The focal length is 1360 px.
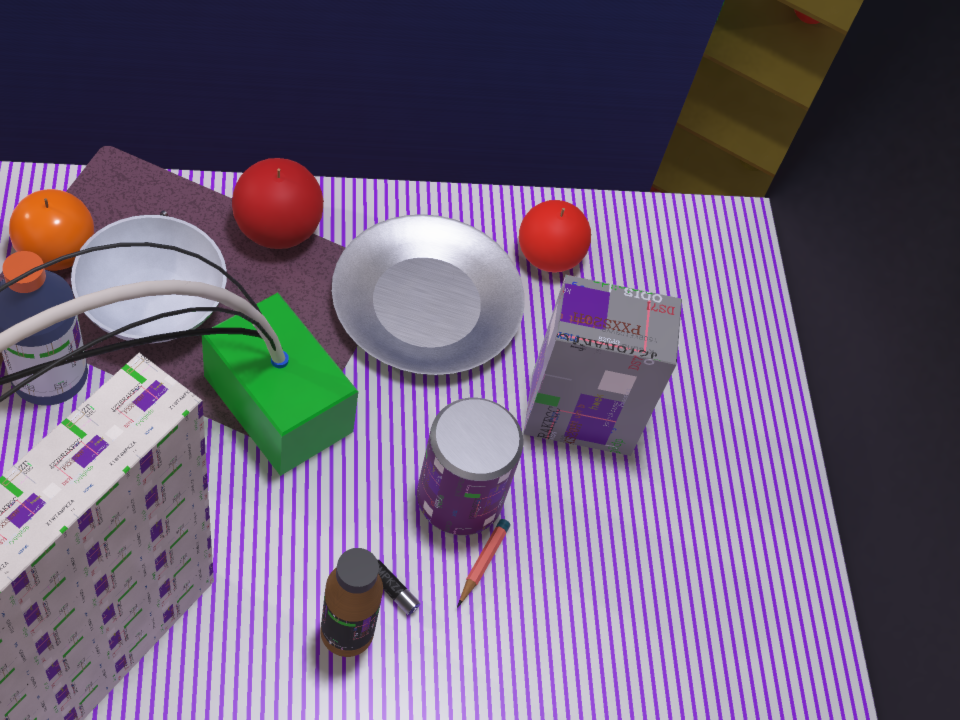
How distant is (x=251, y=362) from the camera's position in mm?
1110

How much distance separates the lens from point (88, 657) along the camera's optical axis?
94.1 cm

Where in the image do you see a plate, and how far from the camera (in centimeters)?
[428,294], 125.4 centimeters

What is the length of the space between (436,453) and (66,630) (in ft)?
1.01

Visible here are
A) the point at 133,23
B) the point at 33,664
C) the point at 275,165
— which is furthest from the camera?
the point at 133,23

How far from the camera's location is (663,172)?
2385mm

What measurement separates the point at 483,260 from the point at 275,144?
1.891ft

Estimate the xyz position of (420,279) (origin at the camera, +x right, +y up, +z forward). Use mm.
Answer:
(-55, 75, 1262)

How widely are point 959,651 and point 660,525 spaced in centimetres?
27.7

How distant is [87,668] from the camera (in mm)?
953

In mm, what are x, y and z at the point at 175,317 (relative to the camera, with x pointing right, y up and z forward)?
(-270, 38, 1203)

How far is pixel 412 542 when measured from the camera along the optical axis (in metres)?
1.13

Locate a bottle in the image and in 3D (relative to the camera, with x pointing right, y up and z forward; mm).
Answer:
(351, 603), at (-93, -176, 983)

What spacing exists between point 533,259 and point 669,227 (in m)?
0.16

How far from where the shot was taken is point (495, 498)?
1.09 metres

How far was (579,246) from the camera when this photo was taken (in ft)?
4.11

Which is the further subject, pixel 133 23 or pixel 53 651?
pixel 133 23

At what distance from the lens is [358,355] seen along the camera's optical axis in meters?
1.21
